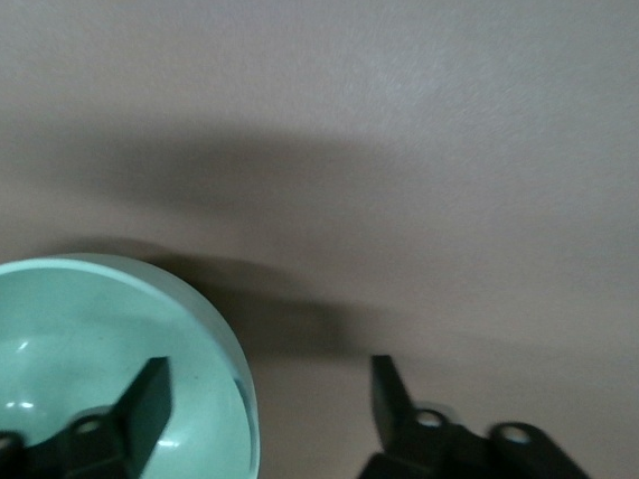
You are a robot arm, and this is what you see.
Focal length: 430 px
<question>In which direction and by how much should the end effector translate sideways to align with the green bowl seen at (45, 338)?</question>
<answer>Left: 9.8 centimetres.</answer>
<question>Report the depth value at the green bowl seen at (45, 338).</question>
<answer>18.3 centimetres.</answer>
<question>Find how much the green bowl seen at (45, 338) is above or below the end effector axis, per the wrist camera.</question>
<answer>Up: 0.4 centimetres.</answer>
